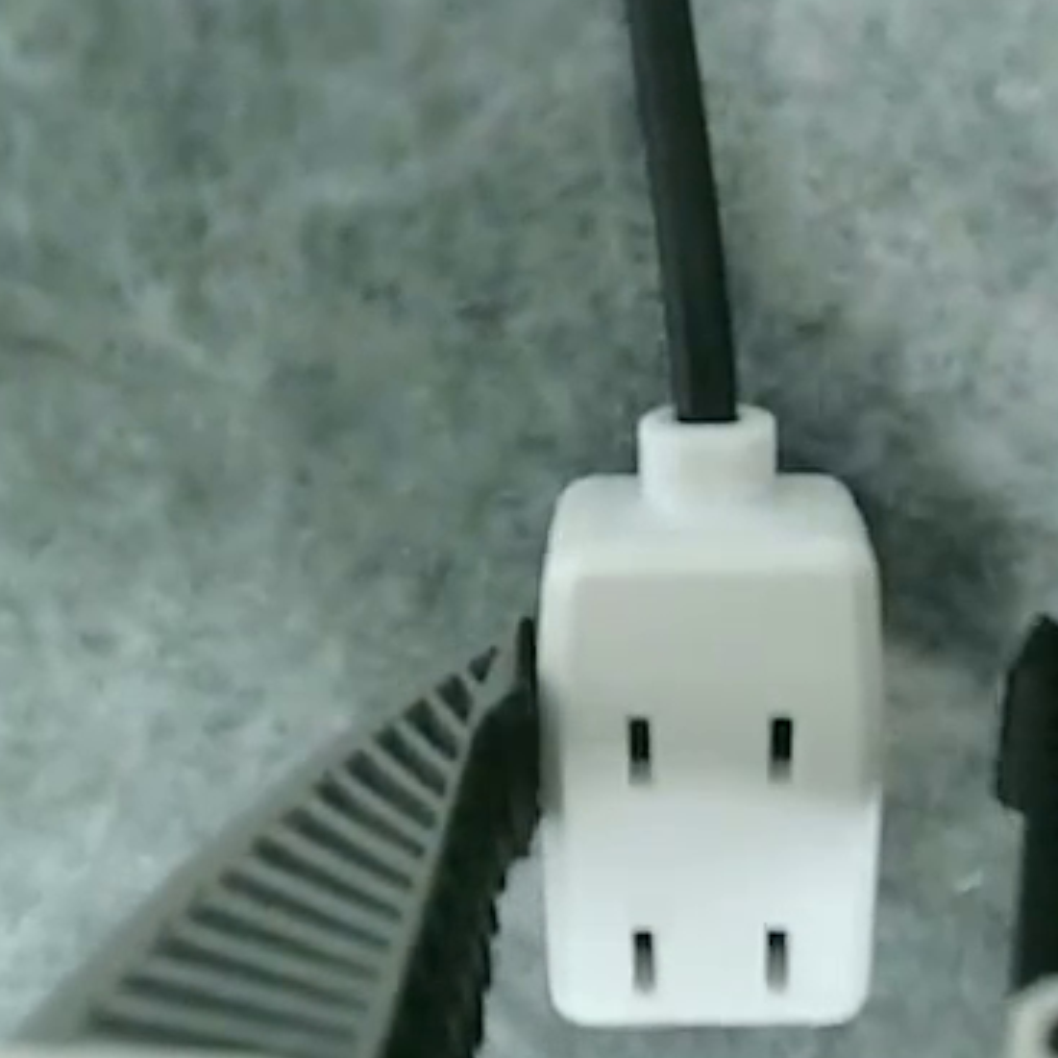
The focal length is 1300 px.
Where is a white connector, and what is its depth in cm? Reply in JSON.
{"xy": [710, 589], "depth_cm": 10.3}
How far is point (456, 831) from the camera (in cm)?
9.6
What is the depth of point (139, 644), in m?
0.137
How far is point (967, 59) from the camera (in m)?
0.113
